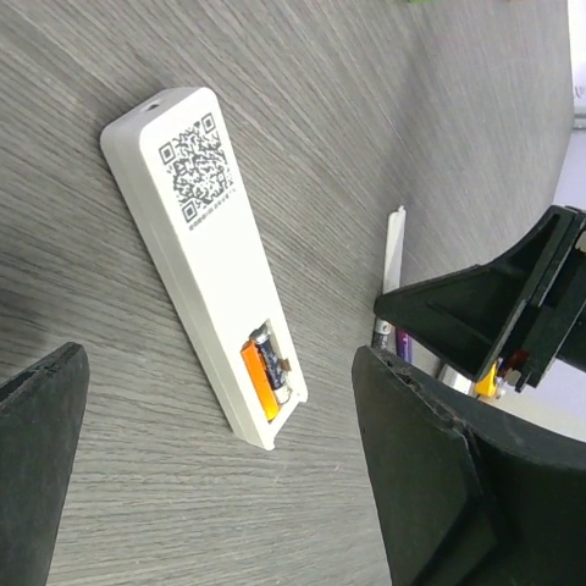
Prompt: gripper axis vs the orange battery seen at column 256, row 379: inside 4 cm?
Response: No.

